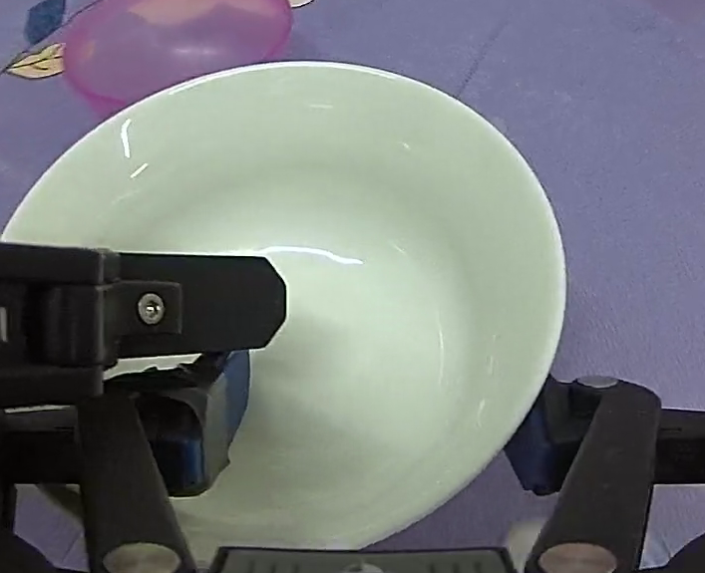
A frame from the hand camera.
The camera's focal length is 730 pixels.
[request] depth check: the spot at (204,97) vs the spot at (661,246), which is farther
[reply] the spot at (661,246)
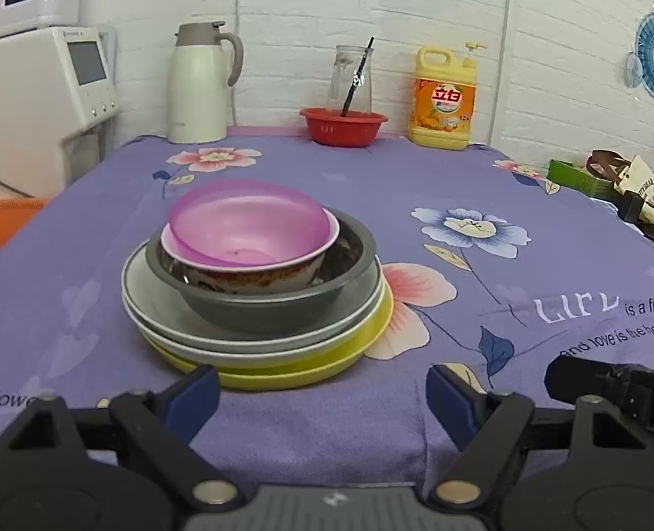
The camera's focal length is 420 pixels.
[request] depth check: the spot at (328,249) vs the spot at (495,78), which is farther
[reply] the spot at (495,78)
